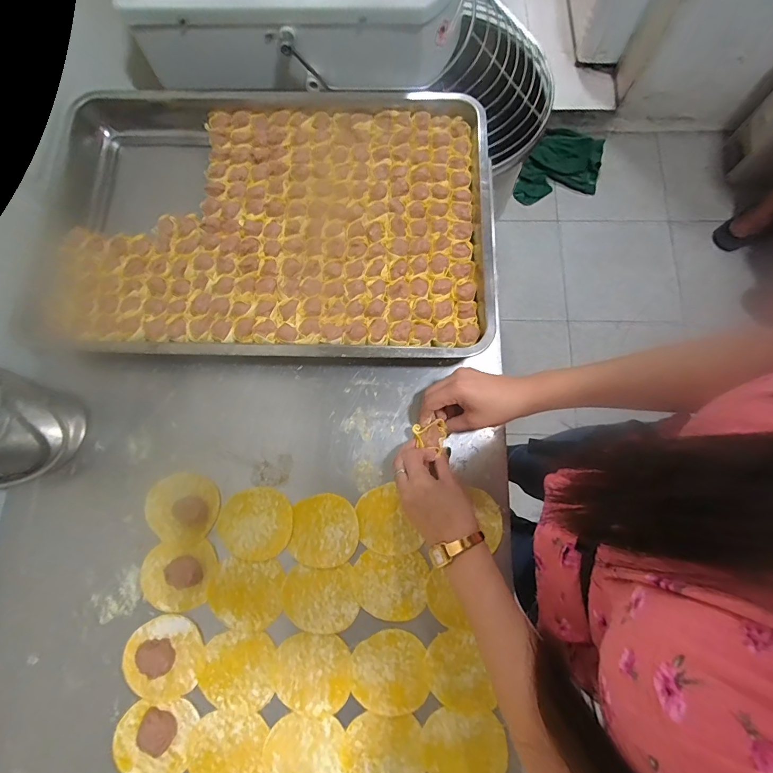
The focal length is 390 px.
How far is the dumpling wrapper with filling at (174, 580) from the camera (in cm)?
44.4
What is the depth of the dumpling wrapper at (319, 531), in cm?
46.2
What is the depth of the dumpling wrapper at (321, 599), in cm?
44.3
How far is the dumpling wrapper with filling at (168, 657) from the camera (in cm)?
42.6
